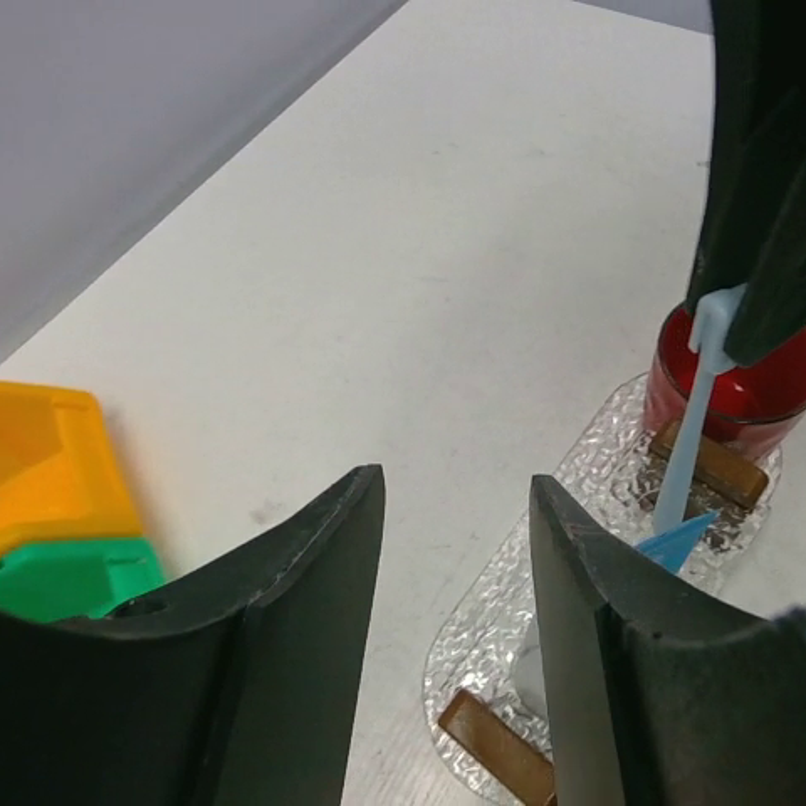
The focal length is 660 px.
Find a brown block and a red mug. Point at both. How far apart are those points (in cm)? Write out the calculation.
Brown block: pixel (514, 763), depth ≈ 26.8 cm
Red mug: pixel (756, 403), depth ≈ 42.2 cm
Gap in the image plane ≈ 22.1 cm
Depth gap = 42.2 - 26.8 = 15.4 cm
Straight-line distance = sqrt(gap in the image plane^2 + depth gap^2) = sqrt(22.1^2 + 15.4^2) = 26.9 cm
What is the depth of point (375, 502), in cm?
14.5
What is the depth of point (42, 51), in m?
0.47
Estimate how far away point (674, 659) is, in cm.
4.1
